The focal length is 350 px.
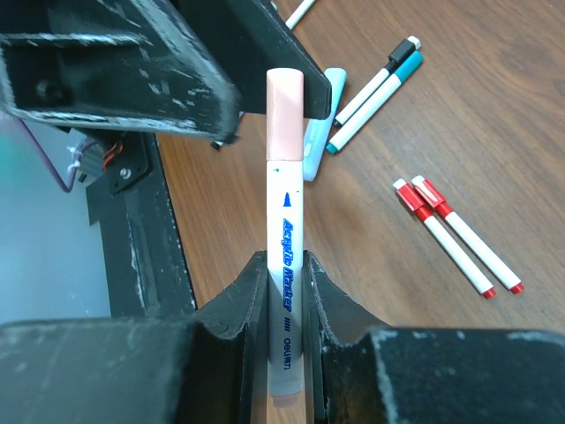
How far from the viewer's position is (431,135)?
30.0cm

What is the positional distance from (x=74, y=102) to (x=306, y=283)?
0.098m

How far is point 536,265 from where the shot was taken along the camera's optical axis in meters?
0.240

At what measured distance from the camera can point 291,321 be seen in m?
0.119

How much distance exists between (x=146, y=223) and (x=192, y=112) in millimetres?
355

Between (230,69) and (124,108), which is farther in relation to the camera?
(230,69)

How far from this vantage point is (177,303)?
36.2 centimetres

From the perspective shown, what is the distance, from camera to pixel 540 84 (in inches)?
10.78

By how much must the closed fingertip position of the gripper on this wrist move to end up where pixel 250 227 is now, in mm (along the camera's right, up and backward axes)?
(-39, 8, -205)

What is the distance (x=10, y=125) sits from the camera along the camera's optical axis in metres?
0.658

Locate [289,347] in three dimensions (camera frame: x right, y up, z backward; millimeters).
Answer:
(0, -44, -118)

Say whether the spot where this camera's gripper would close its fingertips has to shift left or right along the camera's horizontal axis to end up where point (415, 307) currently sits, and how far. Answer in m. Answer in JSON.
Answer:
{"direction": "right", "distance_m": 0.098}

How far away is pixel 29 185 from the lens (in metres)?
0.558

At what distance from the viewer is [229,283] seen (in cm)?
34.5

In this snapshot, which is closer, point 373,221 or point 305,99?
point 305,99

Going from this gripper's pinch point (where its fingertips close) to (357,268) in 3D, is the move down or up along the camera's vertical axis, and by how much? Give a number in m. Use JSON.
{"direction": "down", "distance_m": 0.025}

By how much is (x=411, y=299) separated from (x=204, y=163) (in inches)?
10.71

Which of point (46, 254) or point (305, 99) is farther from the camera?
point (46, 254)

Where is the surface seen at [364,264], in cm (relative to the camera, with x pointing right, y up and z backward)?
(6.3, -4.0, -29.3)

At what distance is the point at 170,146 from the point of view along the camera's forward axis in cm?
44.5

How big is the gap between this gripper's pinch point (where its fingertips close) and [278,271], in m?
0.029

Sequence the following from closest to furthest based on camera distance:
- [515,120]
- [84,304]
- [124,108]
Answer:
[124,108] → [515,120] → [84,304]

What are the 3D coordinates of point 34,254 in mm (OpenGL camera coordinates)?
(-366, -54, -494)

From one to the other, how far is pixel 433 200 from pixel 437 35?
0.171 meters

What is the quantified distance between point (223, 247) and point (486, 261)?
23.9 centimetres

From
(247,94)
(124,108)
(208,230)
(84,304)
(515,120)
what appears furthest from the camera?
(84,304)

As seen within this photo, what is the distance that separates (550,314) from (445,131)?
0.522 ft
